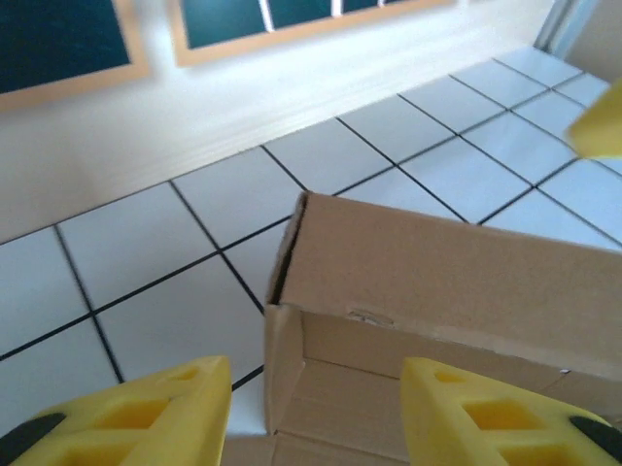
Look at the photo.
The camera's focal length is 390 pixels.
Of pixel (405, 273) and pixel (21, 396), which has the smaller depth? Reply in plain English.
Pixel (405, 273) is nearer.

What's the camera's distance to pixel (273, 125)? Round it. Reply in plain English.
About 39 centimetres from the camera.

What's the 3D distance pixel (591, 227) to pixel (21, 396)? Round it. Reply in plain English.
The distance is about 47 centimetres.

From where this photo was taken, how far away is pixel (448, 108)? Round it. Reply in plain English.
About 47 centimetres.

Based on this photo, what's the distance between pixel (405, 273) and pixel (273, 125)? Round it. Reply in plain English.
About 30 centimetres, straight-line.

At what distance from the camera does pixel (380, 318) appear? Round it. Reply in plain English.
11 centimetres.

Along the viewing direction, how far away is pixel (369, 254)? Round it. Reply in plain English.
The camera is 13 centimetres from pixel (369, 254).

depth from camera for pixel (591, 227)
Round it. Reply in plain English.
Depth: 36 centimetres.

